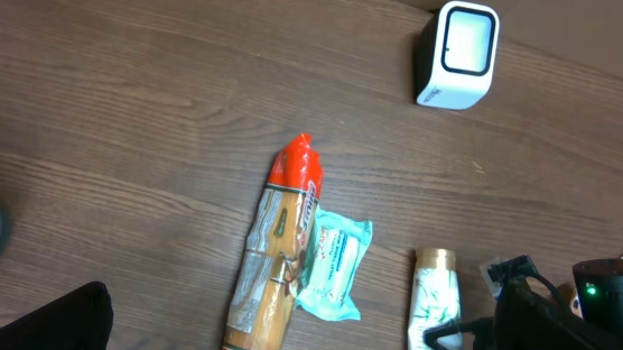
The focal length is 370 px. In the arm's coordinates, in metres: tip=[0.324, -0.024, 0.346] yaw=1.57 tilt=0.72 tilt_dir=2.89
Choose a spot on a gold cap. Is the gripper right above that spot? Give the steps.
Gold cap: at (436, 258)
Where the gripper would land: (232, 272)
Offset right in the picture ≈ 0.246 m
Offset up in the picture ≈ 0.018 m
Picture right, in the arm's axes = (cos(yaw), sin(yaw)) = (cos(1.57), sin(1.57)) = (0.001, 1.000)
Picture up, in the arm's axes = (-sin(yaw), cos(yaw)) = (-1.000, 0.001)
Move = offset right × picture right + offset up × picture up = 0.246 × (0.001, 1.000) + 0.018 × (-1.000, 0.001) = (-0.018, 0.246) m
Goal = tip + move = (0.324, -0.024) + (-0.018, 0.246) = (0.306, 0.222) m
Length of the move = √((-0.018)² + 0.246²) = 0.247 m
Lined up (within 0.02 m)? 0.247 ≥ 0.02, so no
